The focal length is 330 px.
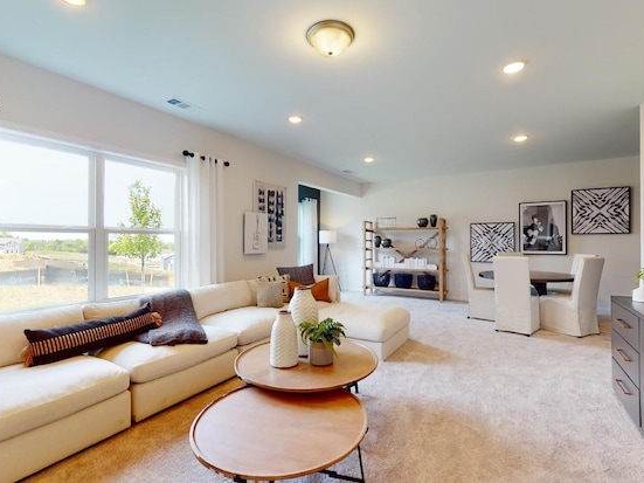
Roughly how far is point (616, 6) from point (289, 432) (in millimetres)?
2797

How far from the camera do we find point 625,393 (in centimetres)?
222

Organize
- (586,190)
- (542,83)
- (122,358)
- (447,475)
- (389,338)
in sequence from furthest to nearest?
(586,190), (389,338), (542,83), (122,358), (447,475)

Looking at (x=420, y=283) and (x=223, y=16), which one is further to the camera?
(x=420, y=283)

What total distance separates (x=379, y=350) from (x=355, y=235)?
4.61 meters

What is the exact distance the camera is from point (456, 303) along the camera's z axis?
621 cm

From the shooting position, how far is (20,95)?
251cm

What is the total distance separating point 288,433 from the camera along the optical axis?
1405mm

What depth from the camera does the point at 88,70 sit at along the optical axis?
8.54 ft

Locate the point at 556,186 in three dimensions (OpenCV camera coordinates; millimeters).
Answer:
(4026, -941, 5688)

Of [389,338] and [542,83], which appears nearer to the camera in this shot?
[542,83]

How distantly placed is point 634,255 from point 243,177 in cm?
605

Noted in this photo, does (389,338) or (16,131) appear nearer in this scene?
(16,131)

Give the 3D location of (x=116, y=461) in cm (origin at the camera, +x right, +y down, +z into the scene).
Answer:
(-112, 120, 180)

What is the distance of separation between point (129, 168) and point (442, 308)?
16.6ft

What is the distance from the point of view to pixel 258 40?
7.14 ft

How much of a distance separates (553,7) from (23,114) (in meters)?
3.64

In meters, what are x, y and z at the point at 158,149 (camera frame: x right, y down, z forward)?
(-1.71, -0.97, 3.47)

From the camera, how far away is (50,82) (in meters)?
2.66

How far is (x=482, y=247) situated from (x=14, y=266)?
21.6 ft

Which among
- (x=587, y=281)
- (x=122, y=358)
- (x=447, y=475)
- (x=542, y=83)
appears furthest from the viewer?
(x=587, y=281)

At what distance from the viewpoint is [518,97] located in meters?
3.02

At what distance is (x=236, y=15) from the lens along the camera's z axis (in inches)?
76.6
